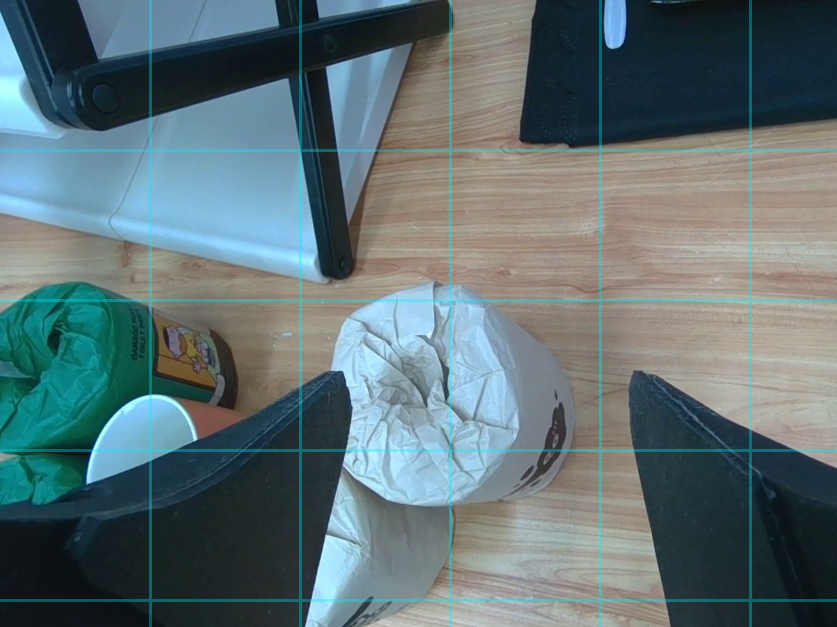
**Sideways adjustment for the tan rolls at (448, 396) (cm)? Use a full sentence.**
To be in line with the tan rolls at (448, 396), the fingertips should slide 1.8 centimeters left.

